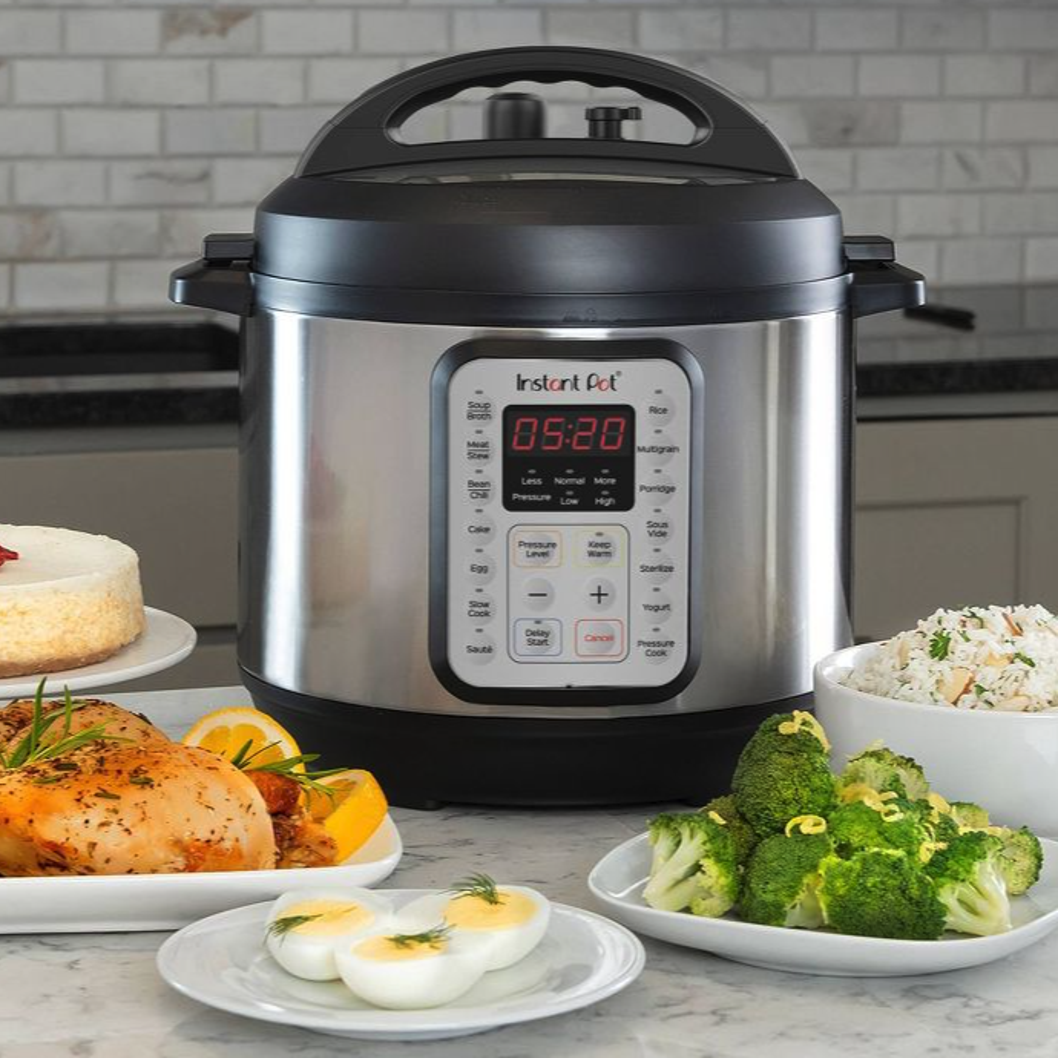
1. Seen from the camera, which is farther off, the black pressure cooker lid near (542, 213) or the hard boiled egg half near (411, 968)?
black pressure cooker lid
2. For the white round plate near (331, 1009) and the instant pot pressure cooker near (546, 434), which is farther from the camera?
instant pot pressure cooker
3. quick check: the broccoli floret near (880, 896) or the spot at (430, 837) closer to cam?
broccoli floret near (880, 896)
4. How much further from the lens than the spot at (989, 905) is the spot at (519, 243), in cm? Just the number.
18
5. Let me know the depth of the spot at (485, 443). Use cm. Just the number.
129
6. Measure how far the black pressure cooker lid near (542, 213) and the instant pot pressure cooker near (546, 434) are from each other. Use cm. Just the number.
9
